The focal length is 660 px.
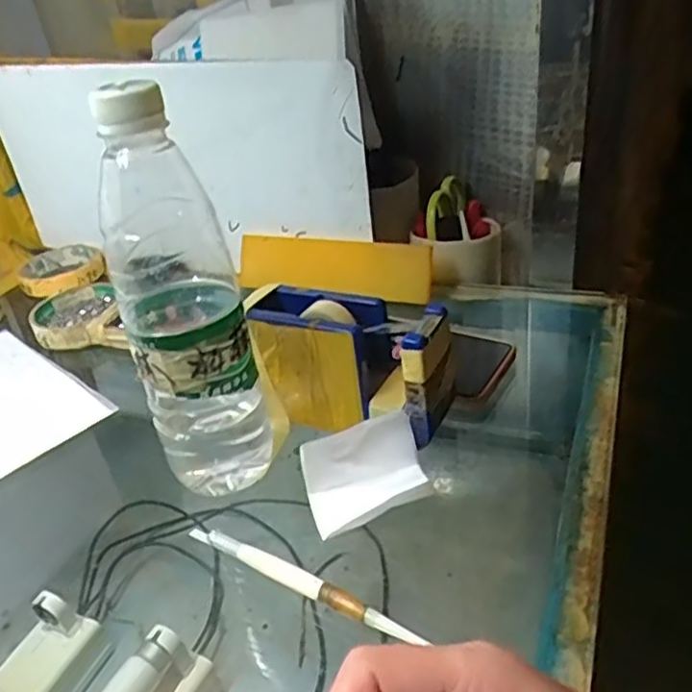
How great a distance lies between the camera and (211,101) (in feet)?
1.890

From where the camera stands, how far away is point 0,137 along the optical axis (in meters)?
0.706

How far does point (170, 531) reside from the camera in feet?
1.875

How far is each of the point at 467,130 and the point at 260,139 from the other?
0.201 meters

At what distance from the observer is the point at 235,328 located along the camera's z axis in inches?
13.75

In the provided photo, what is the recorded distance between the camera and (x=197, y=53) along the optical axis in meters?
0.656

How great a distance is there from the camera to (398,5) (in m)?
0.607

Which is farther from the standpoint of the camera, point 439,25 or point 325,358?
point 439,25

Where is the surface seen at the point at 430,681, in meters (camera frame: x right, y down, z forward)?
(0.025, 0.102, 0.199)

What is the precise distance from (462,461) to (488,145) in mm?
303

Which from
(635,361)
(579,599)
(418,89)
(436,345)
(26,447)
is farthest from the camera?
(635,361)

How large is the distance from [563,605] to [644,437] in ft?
4.083

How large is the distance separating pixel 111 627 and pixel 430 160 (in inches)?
20.19

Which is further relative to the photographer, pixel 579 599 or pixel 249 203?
pixel 249 203

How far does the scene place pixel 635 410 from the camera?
4.664ft

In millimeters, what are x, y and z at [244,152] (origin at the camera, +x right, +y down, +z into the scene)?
(-92, -177, 598)

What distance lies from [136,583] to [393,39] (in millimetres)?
542

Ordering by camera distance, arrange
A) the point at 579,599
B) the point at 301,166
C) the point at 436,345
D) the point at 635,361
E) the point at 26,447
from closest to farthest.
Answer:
1. the point at 579,599
2. the point at 436,345
3. the point at 26,447
4. the point at 301,166
5. the point at 635,361

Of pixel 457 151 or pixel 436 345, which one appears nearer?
pixel 436 345

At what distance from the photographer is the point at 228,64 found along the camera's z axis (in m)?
0.544

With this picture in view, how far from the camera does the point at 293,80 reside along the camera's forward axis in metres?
0.527

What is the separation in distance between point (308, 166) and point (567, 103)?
0.218 meters

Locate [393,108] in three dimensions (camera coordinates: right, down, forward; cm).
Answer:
(4.8, -23.9, 66.0)
